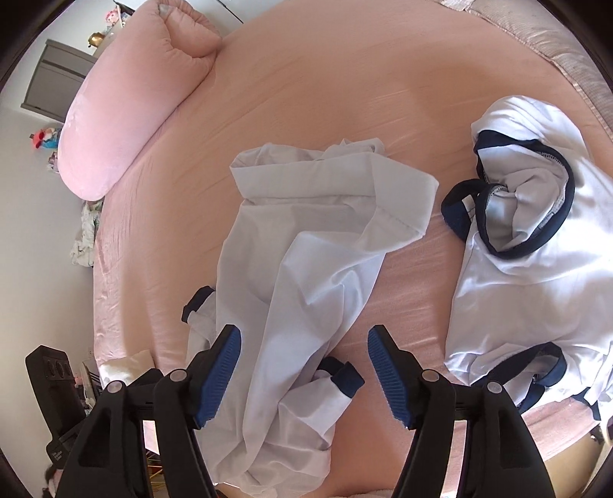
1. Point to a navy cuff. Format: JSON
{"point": [345, 377]}
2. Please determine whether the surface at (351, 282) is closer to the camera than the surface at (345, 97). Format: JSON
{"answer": true}
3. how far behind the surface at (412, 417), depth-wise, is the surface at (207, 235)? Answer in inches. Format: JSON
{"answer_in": 9.9}
